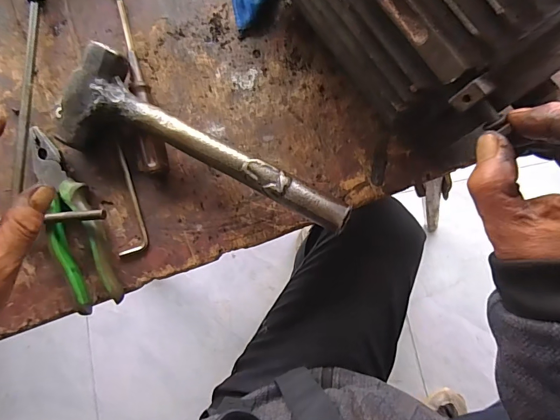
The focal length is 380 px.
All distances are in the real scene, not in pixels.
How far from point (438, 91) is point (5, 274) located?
31.6 centimetres

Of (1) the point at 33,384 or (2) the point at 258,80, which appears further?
(1) the point at 33,384

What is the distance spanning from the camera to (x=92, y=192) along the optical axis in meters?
0.40

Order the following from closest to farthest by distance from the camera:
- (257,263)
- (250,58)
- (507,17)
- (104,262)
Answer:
1. (507,17)
2. (104,262)
3. (250,58)
4. (257,263)

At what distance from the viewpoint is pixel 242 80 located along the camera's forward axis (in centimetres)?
40.7

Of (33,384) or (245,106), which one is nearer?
(245,106)

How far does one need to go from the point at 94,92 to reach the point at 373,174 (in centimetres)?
28.0

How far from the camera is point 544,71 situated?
0.731ft

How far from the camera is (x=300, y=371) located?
1.255 ft

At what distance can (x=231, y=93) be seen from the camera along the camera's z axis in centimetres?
40.7

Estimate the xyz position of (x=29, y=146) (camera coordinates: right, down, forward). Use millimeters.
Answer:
(-258, -65, 393)

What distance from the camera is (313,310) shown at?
0.43 metres

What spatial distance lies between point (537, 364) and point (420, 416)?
0.15 m

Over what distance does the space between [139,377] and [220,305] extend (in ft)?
0.90

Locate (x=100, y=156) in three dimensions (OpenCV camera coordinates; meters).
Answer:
(-0.186, -0.055, 0.395)

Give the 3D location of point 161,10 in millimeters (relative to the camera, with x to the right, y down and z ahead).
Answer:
(-132, -221, 424)

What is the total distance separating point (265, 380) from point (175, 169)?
0.25 meters

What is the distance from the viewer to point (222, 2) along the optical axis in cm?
42.3

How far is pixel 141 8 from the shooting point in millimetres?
426

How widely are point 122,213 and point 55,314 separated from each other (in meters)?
0.12

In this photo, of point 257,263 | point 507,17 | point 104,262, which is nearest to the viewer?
point 507,17

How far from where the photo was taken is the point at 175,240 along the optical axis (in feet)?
1.28
